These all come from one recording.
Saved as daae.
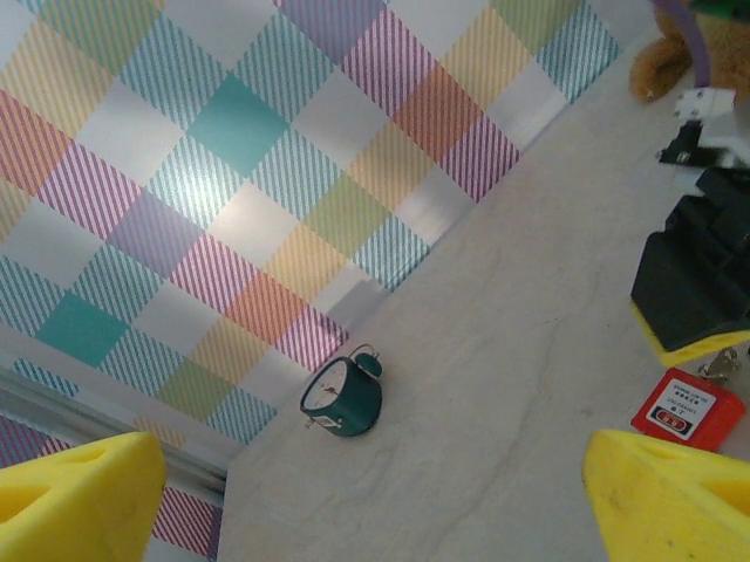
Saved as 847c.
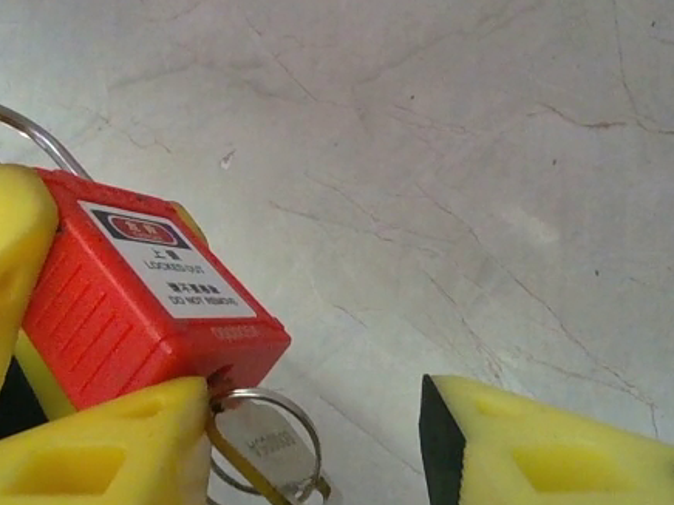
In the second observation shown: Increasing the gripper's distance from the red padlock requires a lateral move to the right.
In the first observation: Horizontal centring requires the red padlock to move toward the left.
